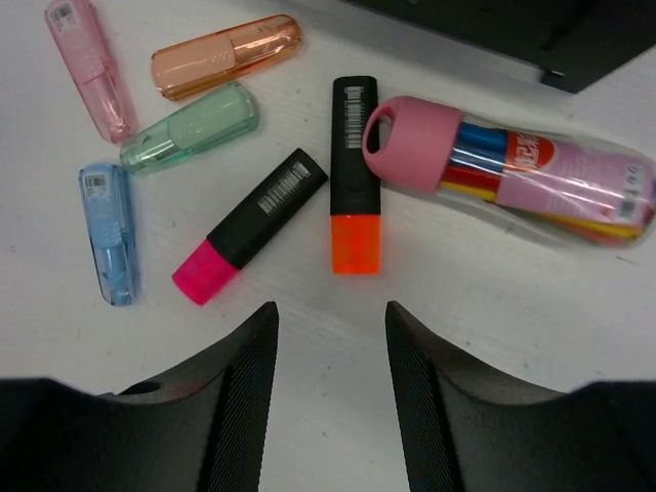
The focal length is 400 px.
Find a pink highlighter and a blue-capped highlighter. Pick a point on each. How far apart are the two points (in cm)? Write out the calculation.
Pink highlighter: at (72, 19), depth ≈ 22.2 cm
Blue-capped highlighter: at (104, 181), depth ≈ 22.9 cm
Difference across the image ≈ 9.0 cm
Depth difference = 22.9 − 22.2 = 0.7 cm
Straight-line distance = √(difference across the image² + depth difference²) = √(9.0² + 0.7²) = 9.0 cm
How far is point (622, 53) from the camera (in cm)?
15.8
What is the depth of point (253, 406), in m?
0.100
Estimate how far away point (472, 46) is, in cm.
21.2
